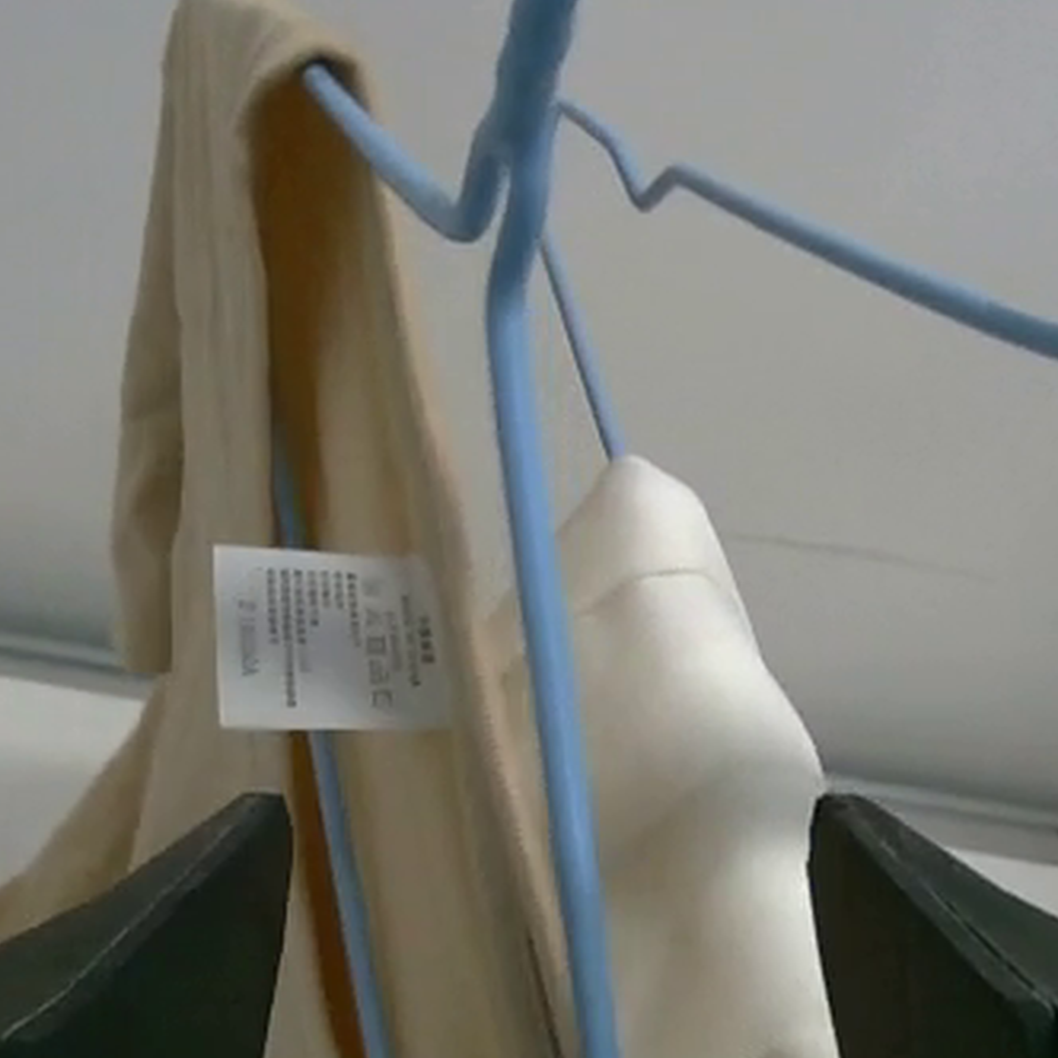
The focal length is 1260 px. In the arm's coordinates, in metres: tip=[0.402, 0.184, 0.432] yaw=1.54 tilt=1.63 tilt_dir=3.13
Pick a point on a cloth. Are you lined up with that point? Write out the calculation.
Cloth: pixel (709, 779)
Where the gripper would land, going straight down: (500, 966)
Error right in the image: about 0.037 m
Error up in the image: about 0.046 m
Image right, in the arm's axes = (cos(yaw), sin(yaw)) = (cos(1.54), sin(1.54)) = (0.031, 1.000)
Image up, in the arm's axes = (-sin(yaw), cos(yaw)) = (-1.000, 0.031)
Move = error right * image right + error up * image up = 0.037 * (0.031, 1.000) + 0.046 * (-1.000, 0.031) = (-0.045, 0.038) m
Target = tip + move = (0.402, 0.184) + (-0.045, 0.038) = (0.357, 0.222) m
Length of the move = sqrt((-0.045)^2 + 0.038^2) = 0.059 m
Lined up (within 0.02 m)? 0.059 >= 0.02, so no
